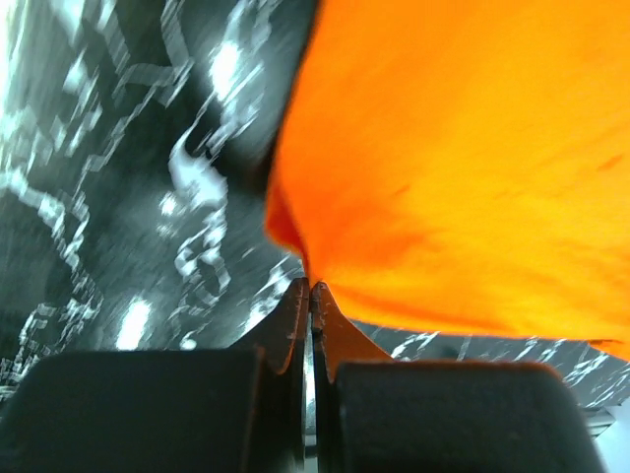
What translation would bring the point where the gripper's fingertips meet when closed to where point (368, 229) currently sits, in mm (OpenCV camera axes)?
(27, -25, 35)

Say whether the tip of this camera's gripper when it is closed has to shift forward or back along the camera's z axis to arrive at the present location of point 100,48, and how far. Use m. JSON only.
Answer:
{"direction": "back", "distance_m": 0.027}

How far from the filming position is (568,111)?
0.19 meters

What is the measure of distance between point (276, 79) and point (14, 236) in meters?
0.12

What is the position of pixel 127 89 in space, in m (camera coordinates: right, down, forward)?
(-0.065, -0.052, 0.131)

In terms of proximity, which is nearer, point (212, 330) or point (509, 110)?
point (509, 110)

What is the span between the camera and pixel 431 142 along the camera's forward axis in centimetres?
17.3

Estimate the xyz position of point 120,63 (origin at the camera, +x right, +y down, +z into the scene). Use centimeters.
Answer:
(-6.5, -5.9, 12.7)

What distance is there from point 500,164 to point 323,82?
0.10 metres

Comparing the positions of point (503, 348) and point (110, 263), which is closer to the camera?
point (110, 263)

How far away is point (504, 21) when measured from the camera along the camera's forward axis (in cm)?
15.7

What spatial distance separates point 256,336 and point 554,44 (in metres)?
0.18

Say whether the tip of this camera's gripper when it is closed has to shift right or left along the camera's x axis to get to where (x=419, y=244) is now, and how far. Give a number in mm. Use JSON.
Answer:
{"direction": "right", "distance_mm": 56}

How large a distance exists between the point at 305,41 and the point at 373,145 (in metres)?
0.05

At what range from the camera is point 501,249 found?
0.22 meters

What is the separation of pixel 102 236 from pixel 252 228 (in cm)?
6.3

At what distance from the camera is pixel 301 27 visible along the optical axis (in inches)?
5.55

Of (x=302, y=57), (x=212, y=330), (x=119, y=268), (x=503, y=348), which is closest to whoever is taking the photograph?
(x=302, y=57)

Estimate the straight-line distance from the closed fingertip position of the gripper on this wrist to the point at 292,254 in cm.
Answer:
5.2

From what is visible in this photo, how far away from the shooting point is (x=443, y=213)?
0.20 metres

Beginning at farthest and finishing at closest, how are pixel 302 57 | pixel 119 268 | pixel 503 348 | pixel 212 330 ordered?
pixel 503 348, pixel 212 330, pixel 119 268, pixel 302 57

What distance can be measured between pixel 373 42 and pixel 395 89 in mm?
21

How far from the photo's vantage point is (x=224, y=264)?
18.7cm

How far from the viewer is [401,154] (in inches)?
6.77

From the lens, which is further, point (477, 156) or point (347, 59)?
point (477, 156)

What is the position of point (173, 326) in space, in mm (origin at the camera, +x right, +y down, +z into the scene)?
(-74, 45, 197)

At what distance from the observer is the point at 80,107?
0.425 feet
